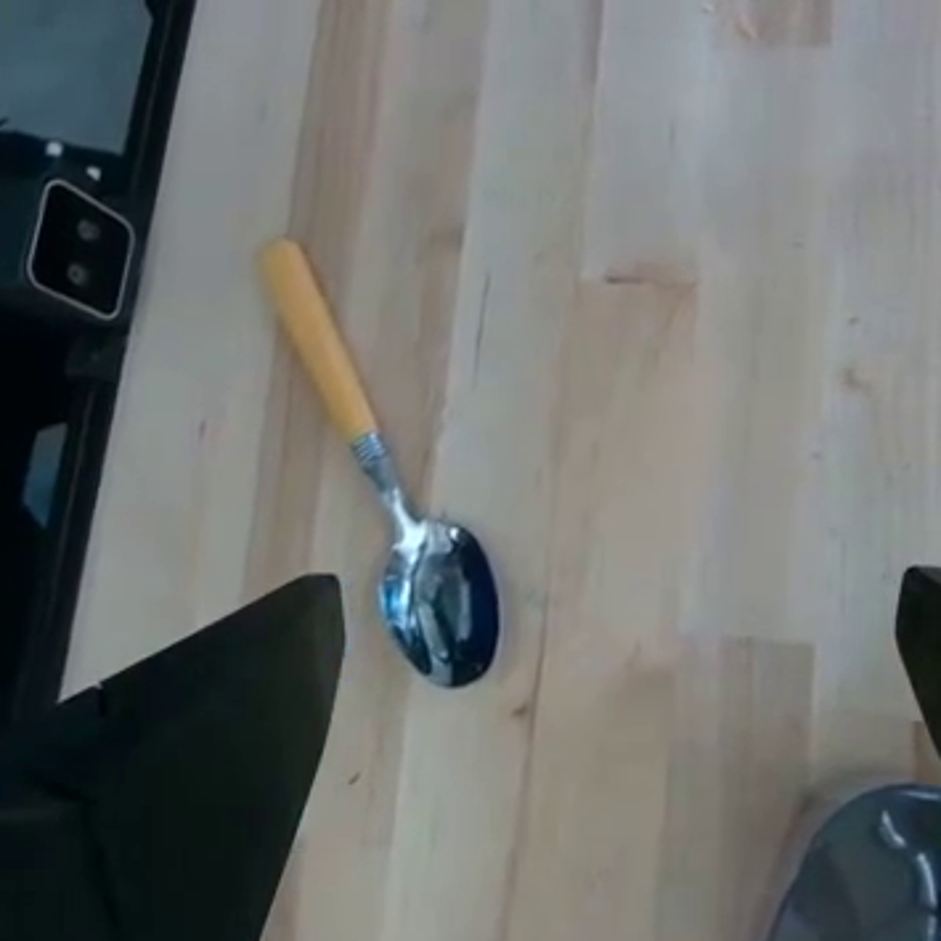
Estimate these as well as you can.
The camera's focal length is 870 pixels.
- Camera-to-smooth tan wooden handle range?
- 335 millimetres
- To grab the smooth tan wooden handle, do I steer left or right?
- Left
